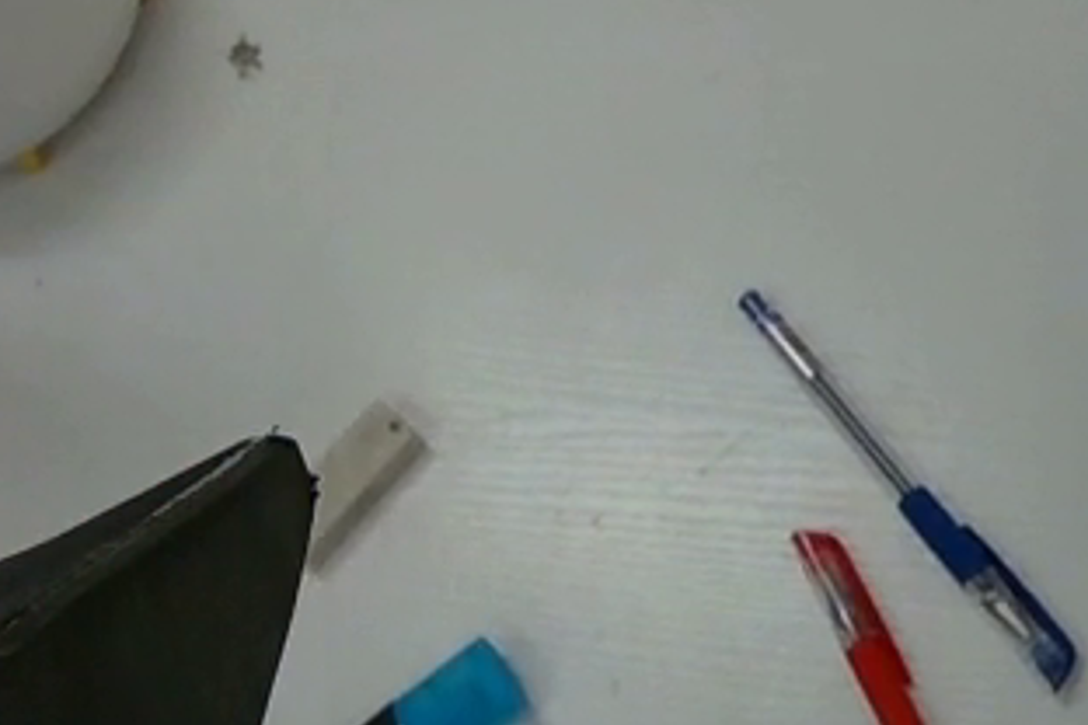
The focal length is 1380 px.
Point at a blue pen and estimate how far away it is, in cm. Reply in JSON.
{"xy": [974, 566], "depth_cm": 36.9}
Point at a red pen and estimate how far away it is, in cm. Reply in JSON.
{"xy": [873, 653], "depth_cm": 36.6}
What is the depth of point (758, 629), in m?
0.385
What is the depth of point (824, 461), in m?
0.402
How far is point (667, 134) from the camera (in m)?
0.470
